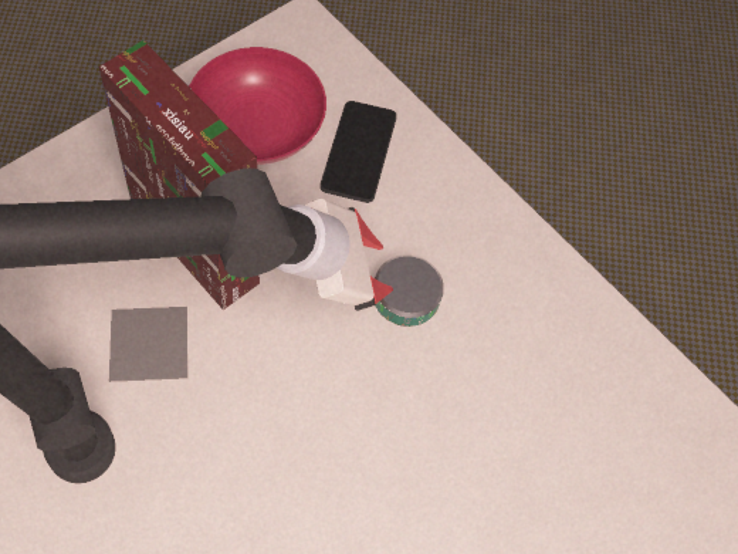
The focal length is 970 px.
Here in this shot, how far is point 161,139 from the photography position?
3.184 ft

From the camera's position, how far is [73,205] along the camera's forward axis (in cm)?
67.4

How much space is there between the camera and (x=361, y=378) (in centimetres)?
116.3

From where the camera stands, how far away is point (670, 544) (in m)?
1.110

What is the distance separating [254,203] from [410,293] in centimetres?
47.2

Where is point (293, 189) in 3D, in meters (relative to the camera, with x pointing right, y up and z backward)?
(-0.100, 0.116, -1.275)

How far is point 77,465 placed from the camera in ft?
3.435

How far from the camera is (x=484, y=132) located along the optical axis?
2179 millimetres

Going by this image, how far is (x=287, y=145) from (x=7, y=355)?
1.947 feet

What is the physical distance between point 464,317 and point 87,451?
0.481 metres

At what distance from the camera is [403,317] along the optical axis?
1.173 meters

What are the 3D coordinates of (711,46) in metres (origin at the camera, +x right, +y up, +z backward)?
(0.802, 0.543, -2.350)

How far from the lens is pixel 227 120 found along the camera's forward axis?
1312 millimetres

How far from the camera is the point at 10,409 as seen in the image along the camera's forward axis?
3.619 ft

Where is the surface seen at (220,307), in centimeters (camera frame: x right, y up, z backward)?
(-18.3, -3.8, -118.7)

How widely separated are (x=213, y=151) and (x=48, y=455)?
15.43 inches
